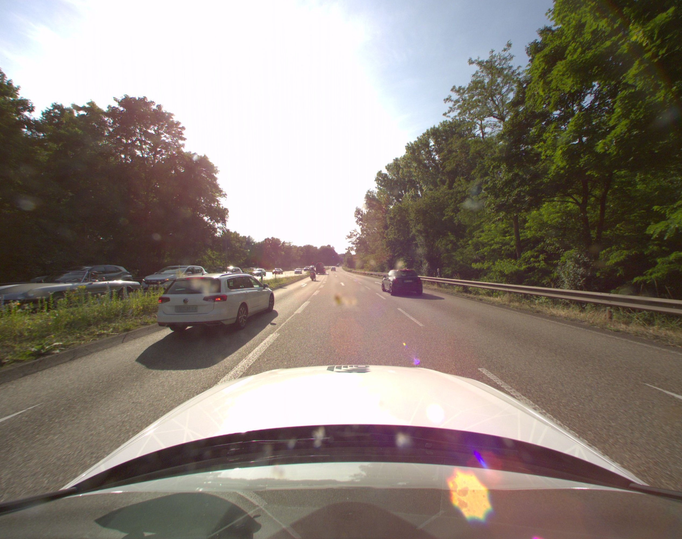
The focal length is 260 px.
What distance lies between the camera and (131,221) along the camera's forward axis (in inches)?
1075

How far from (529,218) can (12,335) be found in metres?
26.4

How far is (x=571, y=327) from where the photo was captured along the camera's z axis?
6194 mm

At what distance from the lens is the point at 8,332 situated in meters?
4.92

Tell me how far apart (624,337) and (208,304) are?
28.3 feet

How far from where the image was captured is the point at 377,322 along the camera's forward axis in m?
7.30

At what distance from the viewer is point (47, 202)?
1885 centimetres

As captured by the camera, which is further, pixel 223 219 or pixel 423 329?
pixel 223 219

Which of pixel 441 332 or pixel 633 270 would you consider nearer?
pixel 441 332

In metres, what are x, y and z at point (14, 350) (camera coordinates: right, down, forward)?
(-5.57, 1.36, 4.55)

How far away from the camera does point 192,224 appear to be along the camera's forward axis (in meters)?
29.8

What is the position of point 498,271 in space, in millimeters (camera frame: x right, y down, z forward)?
(9558, 120, 15610)

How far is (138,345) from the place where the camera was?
5483mm

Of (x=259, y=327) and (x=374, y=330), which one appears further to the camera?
(x=259, y=327)

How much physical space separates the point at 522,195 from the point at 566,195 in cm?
265

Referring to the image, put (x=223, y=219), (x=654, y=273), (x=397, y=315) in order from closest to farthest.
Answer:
(x=397, y=315) < (x=654, y=273) < (x=223, y=219)

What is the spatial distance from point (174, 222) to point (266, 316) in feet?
86.1

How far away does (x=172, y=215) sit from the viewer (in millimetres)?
28441

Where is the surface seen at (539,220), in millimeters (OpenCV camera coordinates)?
(15195, -3706, 19621)

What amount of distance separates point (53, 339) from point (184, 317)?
2.45 m

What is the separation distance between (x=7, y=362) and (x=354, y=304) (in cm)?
903

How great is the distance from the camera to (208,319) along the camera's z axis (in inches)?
212

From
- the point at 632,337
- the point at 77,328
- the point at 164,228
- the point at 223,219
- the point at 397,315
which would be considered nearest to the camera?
the point at 632,337
